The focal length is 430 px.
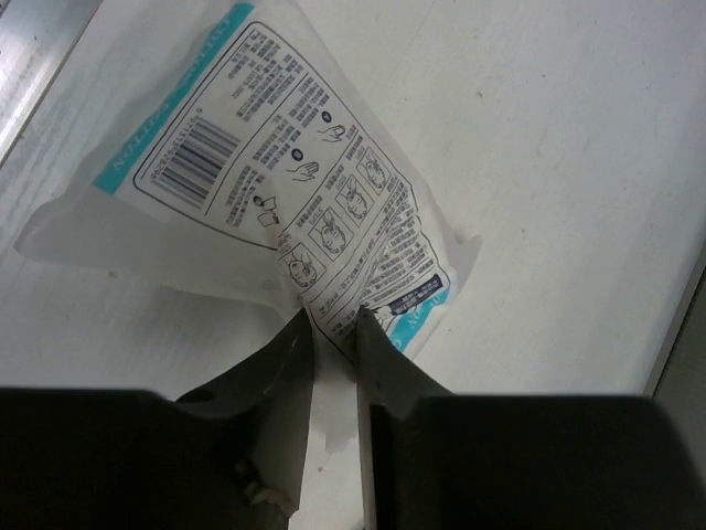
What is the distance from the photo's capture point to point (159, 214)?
12.5 centimetres

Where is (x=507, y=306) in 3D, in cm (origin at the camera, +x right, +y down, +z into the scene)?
(8.1, 1.8, 22.5)

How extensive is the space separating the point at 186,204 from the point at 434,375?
142mm

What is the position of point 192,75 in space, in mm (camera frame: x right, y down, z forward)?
(-46, -57, 124)

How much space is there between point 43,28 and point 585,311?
10.94 inches

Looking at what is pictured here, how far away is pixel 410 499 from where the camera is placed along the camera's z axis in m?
0.04

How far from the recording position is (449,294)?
0.17 m

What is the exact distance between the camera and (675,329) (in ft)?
0.98

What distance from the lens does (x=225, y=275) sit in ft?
0.46

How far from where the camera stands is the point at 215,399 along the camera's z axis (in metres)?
0.07

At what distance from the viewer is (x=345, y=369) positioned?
14.6 centimetres

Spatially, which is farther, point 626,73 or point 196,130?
point 626,73

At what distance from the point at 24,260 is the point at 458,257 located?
0.17 metres

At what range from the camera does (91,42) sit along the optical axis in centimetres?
12.9

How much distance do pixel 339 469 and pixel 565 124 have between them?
204 millimetres

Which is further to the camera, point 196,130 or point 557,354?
point 557,354

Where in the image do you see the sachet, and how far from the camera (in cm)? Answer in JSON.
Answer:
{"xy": [276, 166], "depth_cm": 12.8}

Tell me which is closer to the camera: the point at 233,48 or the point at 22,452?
the point at 22,452
